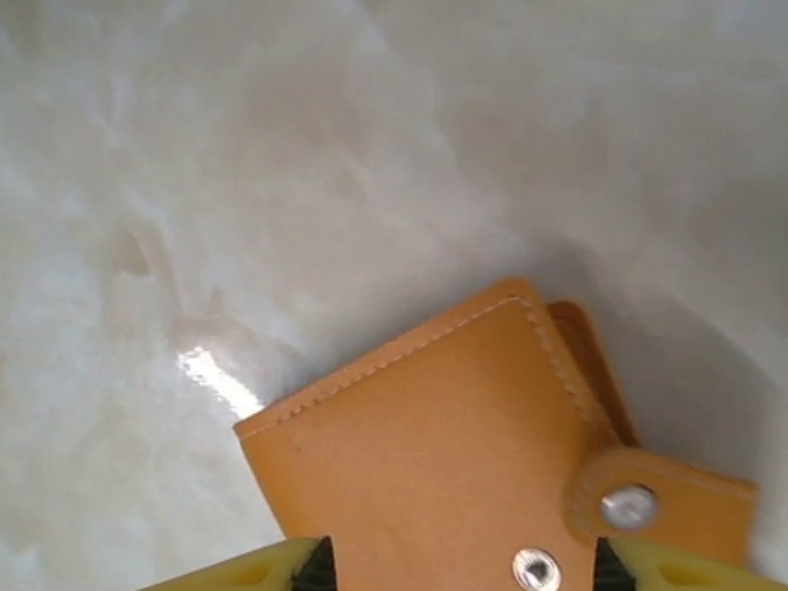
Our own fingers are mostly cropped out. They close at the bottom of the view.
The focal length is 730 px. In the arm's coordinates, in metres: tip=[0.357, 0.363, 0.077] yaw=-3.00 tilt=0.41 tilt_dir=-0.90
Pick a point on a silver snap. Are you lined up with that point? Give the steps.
Silver snap: at (537, 569)
Where the gripper would land: (515, 465)
Offset right in the image: about 0.004 m
Offset up in the image: about -0.021 m
Image right, in the arm's axes = (cos(yaw), sin(yaw)) = (cos(-3.00), sin(-3.00)) = (-0.990, -0.141)
Image up, in the arm's axes = (-sin(yaw), cos(yaw)) = (0.141, -0.990)
Move = offset right * image right + offset up * image up = 0.004 * (-0.990, -0.141) + (-0.021) * (0.141, -0.990) = (-0.007, 0.020) m
Target = tip + move = (0.357, 0.363) + (-0.007, 0.020) = (0.350, 0.383) m
Length of the move = sqrt((-0.007)^2 + 0.020^2) = 0.021 m
Lined up (within 0.02 m)? 0.021 >= 0.02, so no
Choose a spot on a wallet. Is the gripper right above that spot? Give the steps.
Wallet: at (454, 458)
Where the gripper would land: (515, 465)
Offset right in the image: about -0.012 m
Offset up in the image: about 0.001 m
Image right, in the arm's axes = (cos(yaw), sin(yaw)) = (cos(-3.00), sin(-3.00)) = (-0.990, -0.141)
Image up, in the arm's axes = (-sin(yaw), cos(yaw)) = (0.141, -0.990)
Move = offset right * image right + offset up * image up = -0.012 * (-0.990, -0.141) + 0.001 * (0.141, -0.990) = (0.012, 0.001) m
Target = tip + move = (0.357, 0.363) + (0.012, 0.001) = (0.369, 0.364) m
Length of the move = sqrt(0.012^2 + 0.001^2) = 0.012 m
Lined up (within 0.02 m)? 0.012 < 0.02, so yes
